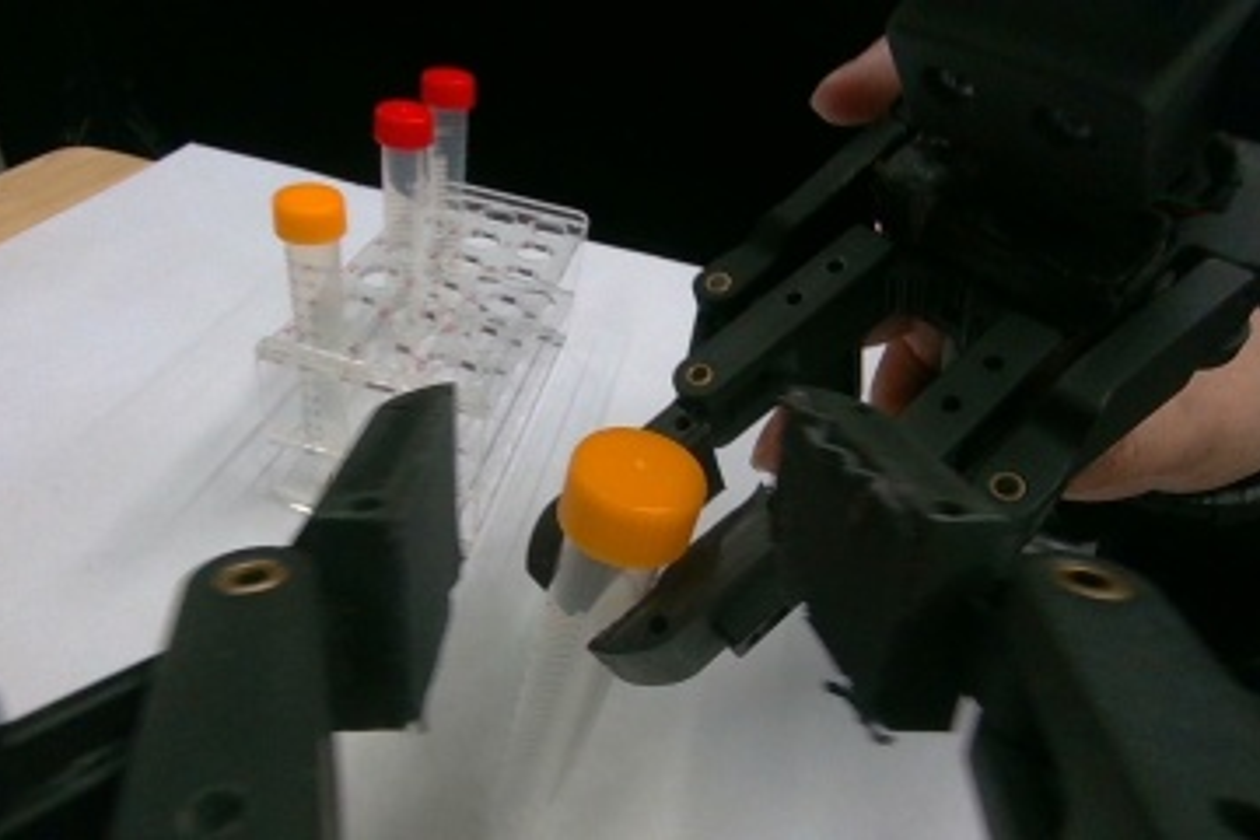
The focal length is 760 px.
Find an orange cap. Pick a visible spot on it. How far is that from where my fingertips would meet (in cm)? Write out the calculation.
Where the fingertips would meet: at (613, 471), depth ≈ 11.4 cm
Orange cap: at (635, 495), depth ≈ 11.2 cm
Ahead = object depth − fingertip depth = 11.2 − 11.4 = -0.2 cm
Right of the fingertips ≈ 0.3 cm
Down from the fingertips ≈ 0.3 cm
Total distance = √(ahead² + right² + down²) = √((-0.2)² + 0.3² + 0.3²) = 0.5 cm
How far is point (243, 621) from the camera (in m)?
0.063
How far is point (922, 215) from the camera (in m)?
0.150
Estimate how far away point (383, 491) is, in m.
0.077
